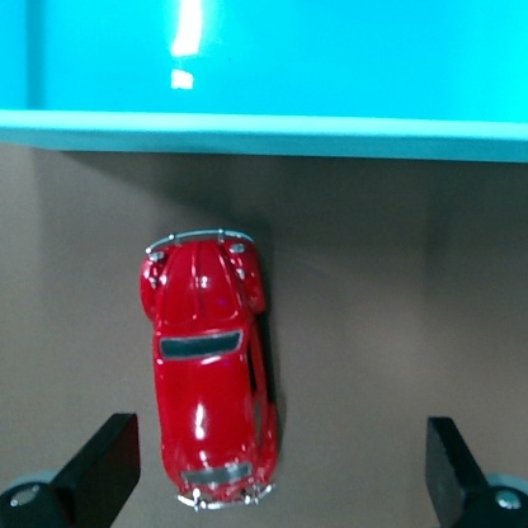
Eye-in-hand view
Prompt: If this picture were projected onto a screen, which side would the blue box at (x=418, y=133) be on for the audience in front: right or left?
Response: right

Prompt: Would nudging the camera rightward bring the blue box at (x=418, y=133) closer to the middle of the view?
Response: yes

